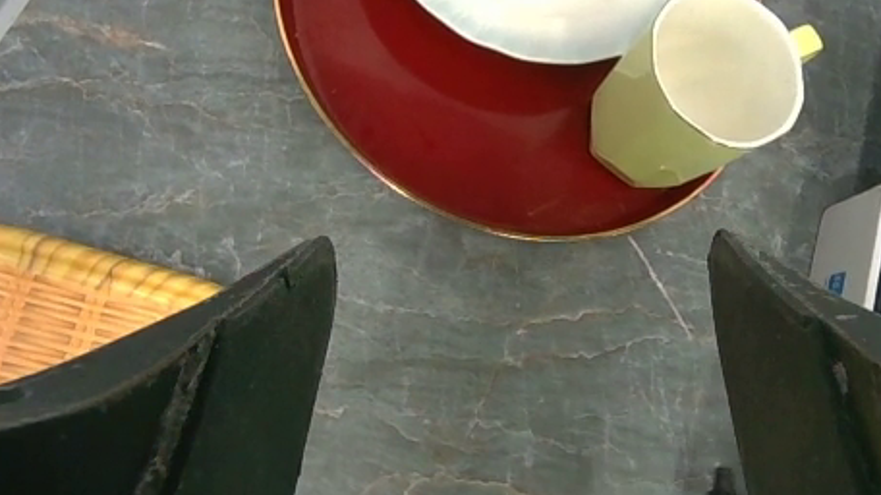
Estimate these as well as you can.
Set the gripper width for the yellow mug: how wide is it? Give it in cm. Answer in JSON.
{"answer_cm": 7.6}
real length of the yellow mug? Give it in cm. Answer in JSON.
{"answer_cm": 11.4}
